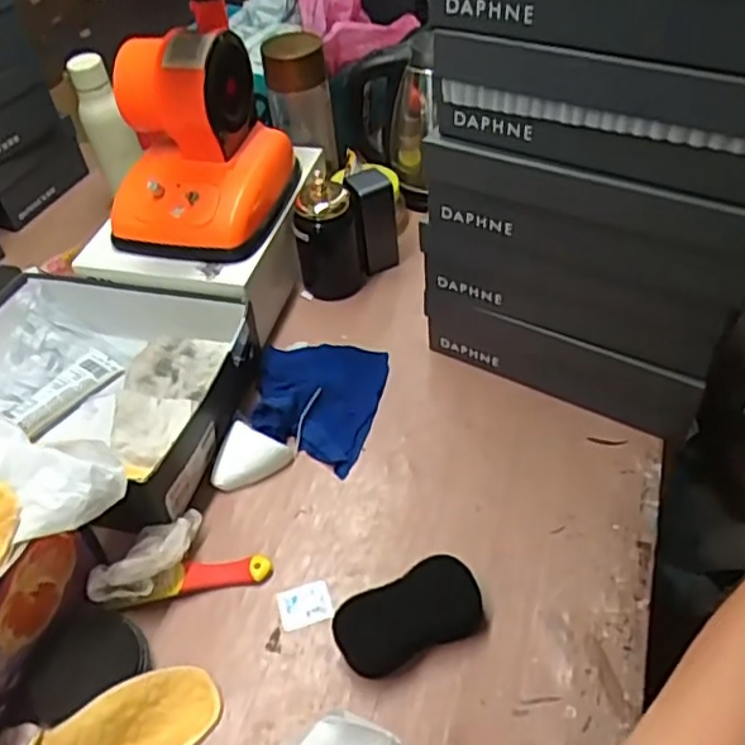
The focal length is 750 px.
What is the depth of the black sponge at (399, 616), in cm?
65.3
